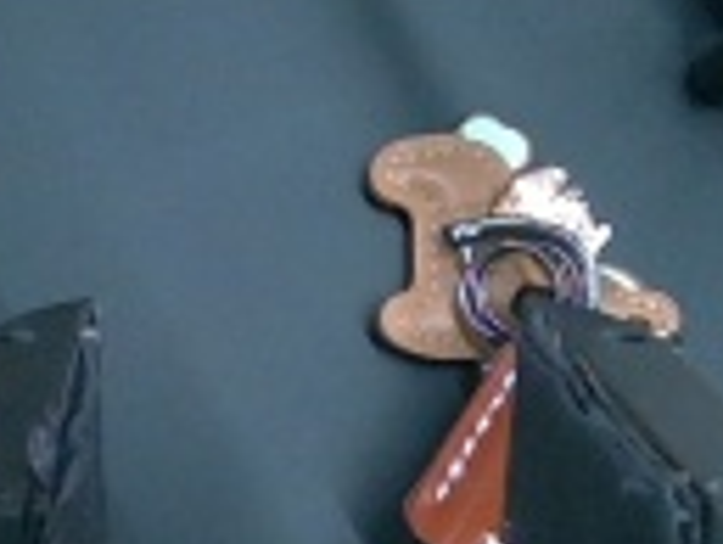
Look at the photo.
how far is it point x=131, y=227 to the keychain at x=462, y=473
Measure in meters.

They're about 0.066m apart.

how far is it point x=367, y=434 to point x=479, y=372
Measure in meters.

They're about 0.021m apart.

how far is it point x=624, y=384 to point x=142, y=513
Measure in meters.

They're about 0.114m apart.

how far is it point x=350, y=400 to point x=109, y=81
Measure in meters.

They're about 0.066m apart.

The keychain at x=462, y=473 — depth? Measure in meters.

That's 0.182m.

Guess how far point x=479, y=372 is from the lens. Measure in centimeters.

20.0cm, roughly.

